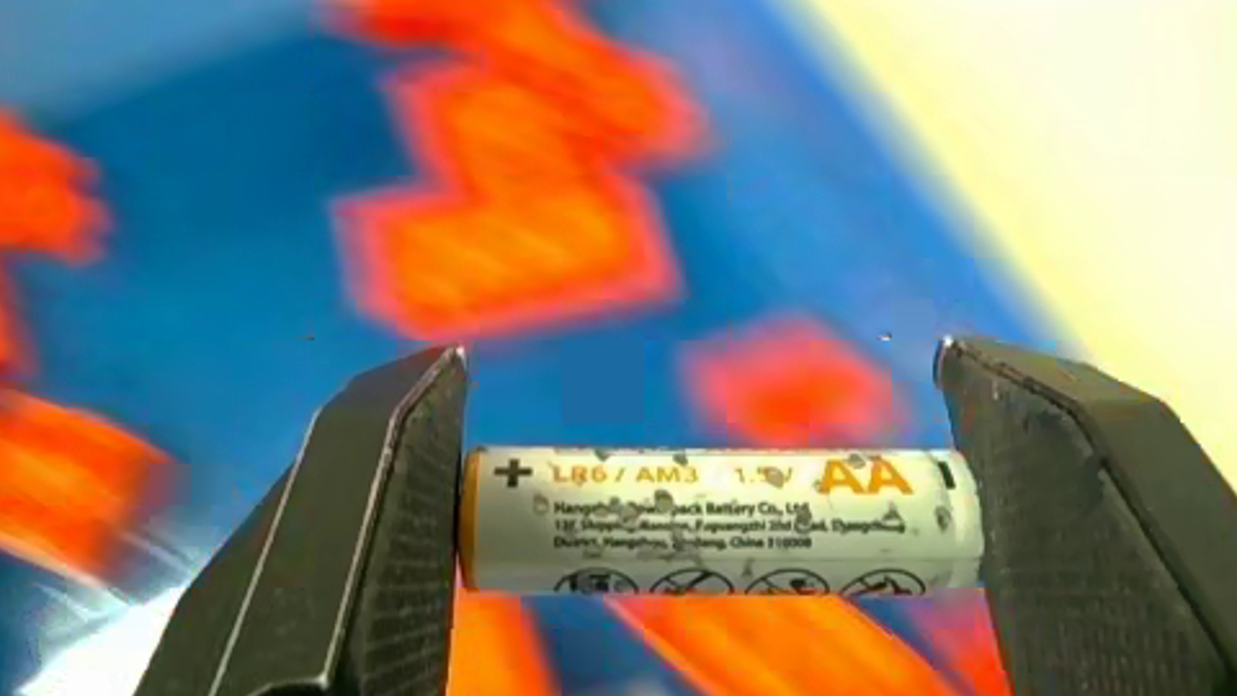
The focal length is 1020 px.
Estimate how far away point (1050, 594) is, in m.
0.077
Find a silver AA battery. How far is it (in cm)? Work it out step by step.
Pixel: (717, 516)
Endpoints: (462, 520), (980, 523)
Apparent size = √((980 - 462)² + (523 - 520)²) = 518 px
Real size ≈ 4.6 cm
Distance = focal length · real size / apparent size = 1020 · 4.6 / 518 = 9.1 cm
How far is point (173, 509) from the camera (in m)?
0.208
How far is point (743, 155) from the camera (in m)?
0.232
